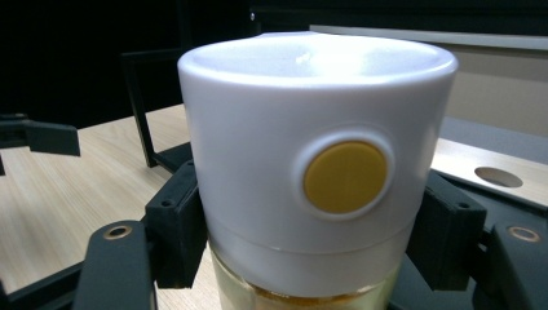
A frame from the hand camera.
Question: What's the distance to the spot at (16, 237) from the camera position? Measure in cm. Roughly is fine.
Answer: 25 centimeters

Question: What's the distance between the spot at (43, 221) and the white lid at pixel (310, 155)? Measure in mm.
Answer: 321 millimeters

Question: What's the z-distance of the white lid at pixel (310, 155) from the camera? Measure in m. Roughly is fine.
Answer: 0.05 meters

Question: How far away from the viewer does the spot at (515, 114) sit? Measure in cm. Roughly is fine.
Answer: 125 centimeters

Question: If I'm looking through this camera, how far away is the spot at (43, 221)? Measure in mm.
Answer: 266 millimeters

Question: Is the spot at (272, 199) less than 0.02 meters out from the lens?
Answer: No

